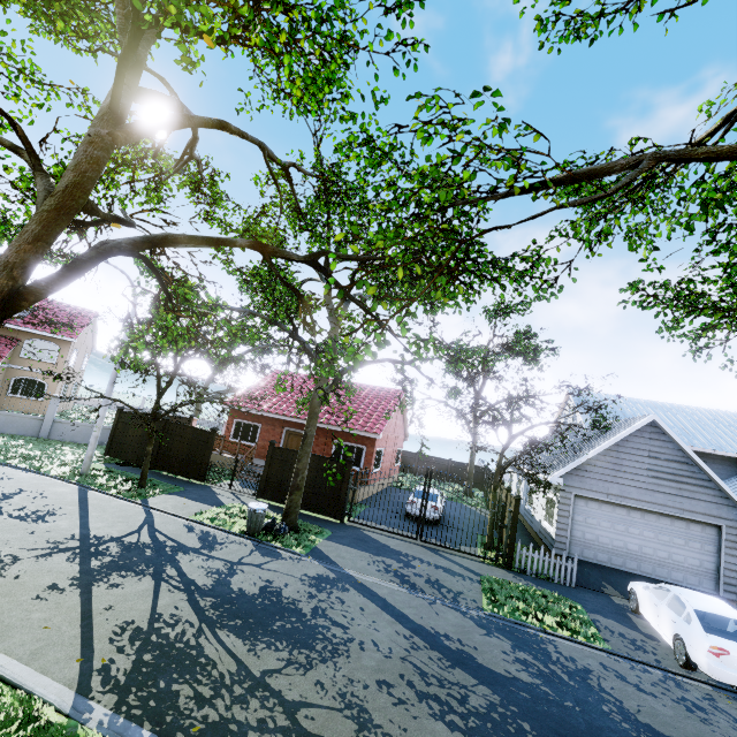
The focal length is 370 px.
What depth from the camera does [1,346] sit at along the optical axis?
27.1 m

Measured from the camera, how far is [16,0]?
778 cm

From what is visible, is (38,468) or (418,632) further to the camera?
(38,468)

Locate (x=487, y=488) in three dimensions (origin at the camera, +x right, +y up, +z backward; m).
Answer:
(9.42, -9.51, -29.11)

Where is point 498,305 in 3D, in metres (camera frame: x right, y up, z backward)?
(8.09, 3.92, -23.02)

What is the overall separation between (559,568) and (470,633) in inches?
306

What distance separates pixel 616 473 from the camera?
14.9 meters

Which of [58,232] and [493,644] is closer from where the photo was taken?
[58,232]

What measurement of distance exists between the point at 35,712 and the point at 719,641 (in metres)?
12.9

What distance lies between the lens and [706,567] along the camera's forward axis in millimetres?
13688

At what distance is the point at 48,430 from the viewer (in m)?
21.0

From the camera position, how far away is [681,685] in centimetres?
817

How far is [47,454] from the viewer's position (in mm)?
17578

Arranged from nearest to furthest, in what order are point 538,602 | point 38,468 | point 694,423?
point 538,602, point 38,468, point 694,423

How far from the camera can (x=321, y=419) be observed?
861 inches

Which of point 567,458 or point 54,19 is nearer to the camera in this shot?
point 54,19

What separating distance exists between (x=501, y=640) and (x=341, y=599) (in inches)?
151

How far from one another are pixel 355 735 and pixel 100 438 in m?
23.4

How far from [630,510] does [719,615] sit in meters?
5.81

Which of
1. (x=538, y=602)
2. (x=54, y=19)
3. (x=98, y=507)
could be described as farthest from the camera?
(x=98, y=507)

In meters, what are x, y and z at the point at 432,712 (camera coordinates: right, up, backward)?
(1.02, -5.50, -5.89)

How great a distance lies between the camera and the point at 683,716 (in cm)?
705

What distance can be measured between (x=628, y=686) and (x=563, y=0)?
43.2 feet
